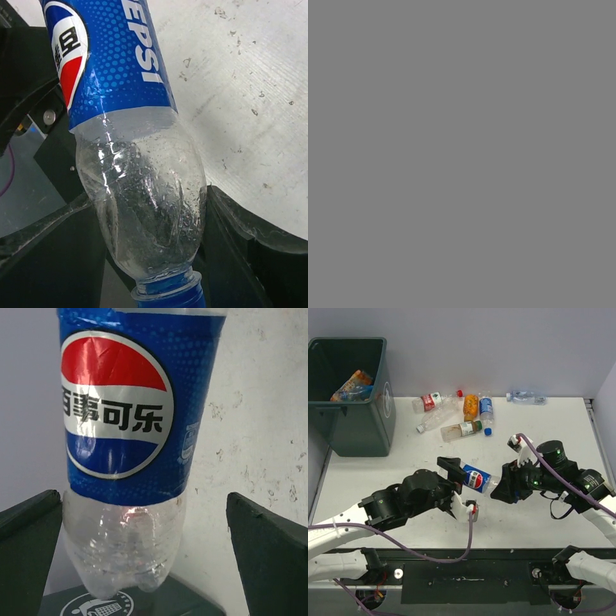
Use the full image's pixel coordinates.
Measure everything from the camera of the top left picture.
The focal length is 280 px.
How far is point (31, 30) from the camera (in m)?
0.204
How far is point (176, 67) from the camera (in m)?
0.411
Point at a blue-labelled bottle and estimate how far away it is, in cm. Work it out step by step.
Location: (138, 160)
Edge pixels: (76, 164), (191, 138)
Size in pixels = sqrt((191 - 76)^2 + (164 - 138)^2) = 118 px
Actual size ≈ 5.0 cm
Depth = focal length * actual size / size in pixels = 280 * 5.0 / 118 = 11.9 cm
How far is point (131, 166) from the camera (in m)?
0.108
